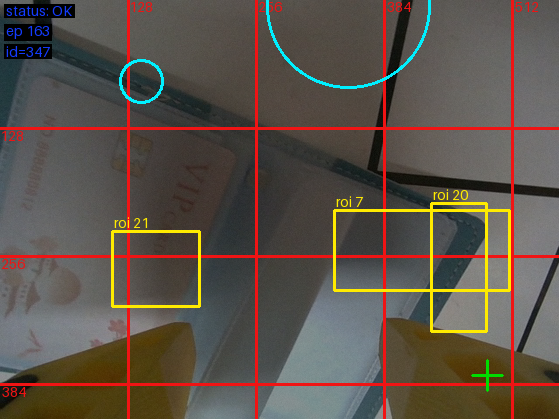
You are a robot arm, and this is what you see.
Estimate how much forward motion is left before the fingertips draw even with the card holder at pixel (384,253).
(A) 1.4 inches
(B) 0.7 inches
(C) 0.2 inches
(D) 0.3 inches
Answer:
A
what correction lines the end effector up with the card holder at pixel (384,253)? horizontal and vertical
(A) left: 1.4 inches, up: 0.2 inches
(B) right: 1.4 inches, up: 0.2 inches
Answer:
B
